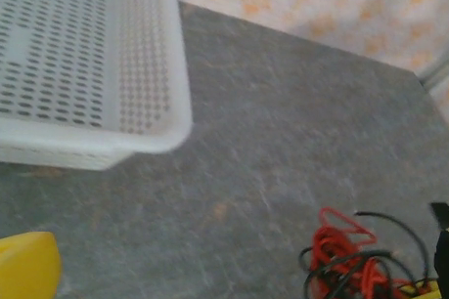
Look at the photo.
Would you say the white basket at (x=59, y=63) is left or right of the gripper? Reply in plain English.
Looks like left.
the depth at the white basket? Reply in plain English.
0.40 m, roughly.
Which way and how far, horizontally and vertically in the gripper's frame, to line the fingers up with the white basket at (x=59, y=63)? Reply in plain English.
Move the gripper 0.19 m to the left and 0.06 m down.
